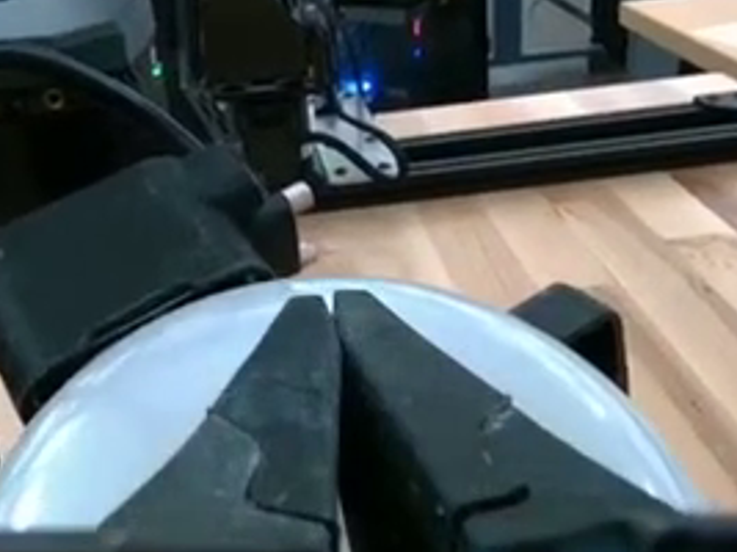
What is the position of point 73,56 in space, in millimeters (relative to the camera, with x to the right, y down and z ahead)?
(-65, -48, 186)

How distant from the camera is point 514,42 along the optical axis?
3115mm

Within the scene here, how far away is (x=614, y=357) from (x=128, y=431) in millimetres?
117

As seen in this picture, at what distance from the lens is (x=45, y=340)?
0.14m

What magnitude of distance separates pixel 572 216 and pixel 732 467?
0.23 meters

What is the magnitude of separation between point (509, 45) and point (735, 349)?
280.7 cm

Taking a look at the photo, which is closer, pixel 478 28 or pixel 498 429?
pixel 498 429

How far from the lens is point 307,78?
575mm

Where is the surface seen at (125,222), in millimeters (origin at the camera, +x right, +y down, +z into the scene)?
(-43, -10, 155)

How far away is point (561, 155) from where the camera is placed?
62.9cm

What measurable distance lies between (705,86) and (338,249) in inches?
14.89

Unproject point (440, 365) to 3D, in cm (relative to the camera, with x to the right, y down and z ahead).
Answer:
(0.6, 0.8, 8.5)

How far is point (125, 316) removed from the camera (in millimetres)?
148

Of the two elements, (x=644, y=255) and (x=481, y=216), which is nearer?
(x=644, y=255)

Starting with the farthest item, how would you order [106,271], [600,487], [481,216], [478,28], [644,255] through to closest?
[478,28] → [481,216] → [644,255] → [106,271] → [600,487]

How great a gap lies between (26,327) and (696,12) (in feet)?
3.33

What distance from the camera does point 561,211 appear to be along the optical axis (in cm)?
59.4

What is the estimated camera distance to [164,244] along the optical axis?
0.499 ft

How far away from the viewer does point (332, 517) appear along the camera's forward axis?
0.06 metres

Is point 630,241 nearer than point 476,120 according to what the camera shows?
Yes

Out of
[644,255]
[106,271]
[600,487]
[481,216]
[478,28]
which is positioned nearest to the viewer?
[600,487]

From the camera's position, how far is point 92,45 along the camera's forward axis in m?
0.19
